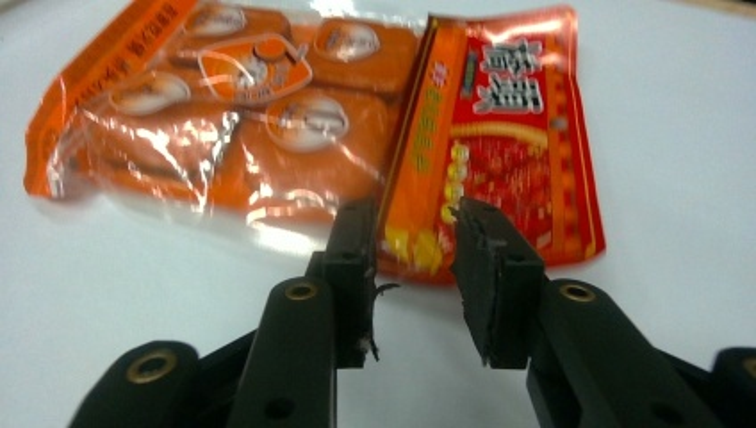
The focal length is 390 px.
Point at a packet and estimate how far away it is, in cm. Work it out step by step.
Pixel: (494, 138)
Opposite edges: (398, 154), (586, 130)
Apparent size = √((586 − 398)² + (154 − 130)²) = 190 px
True size ≈ 9.0 cm
Depth = focal length × true size ÷ apparent size = 390 × 9.0 ÷ 190 = 18.5 cm
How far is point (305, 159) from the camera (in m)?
0.168
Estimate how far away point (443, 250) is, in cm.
15.4
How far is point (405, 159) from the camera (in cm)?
17.3
